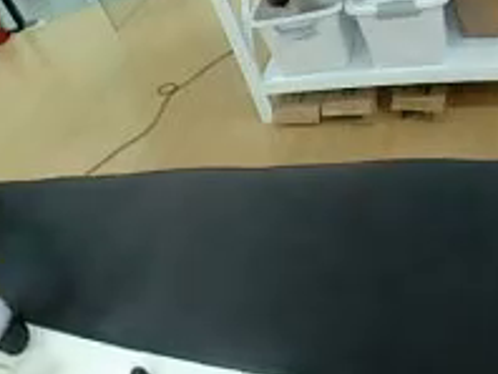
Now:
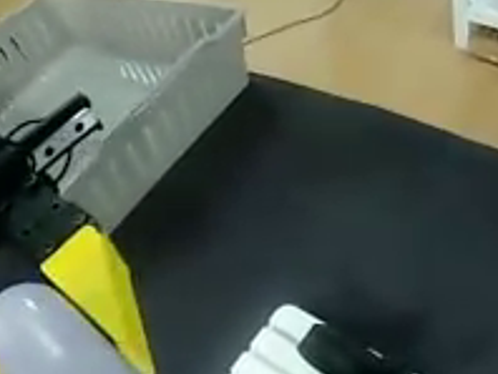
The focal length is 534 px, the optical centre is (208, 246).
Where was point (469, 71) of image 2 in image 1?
[279, 138]
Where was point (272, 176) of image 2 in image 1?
out of view
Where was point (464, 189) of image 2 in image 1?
[106, 207]
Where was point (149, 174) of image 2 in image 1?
out of view
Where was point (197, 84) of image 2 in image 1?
out of view
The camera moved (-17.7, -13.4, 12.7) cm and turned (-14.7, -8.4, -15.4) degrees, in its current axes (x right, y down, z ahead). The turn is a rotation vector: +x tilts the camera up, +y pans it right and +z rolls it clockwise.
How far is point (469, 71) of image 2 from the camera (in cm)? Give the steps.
Match in image 1: (279, 138)
Lens distortion: too large to triangulate
Estimated depth ≈ 144.1 cm
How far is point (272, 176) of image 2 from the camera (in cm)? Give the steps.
Match in image 1: out of view, so can't triangulate
Estimated depth ≈ 41.0 cm
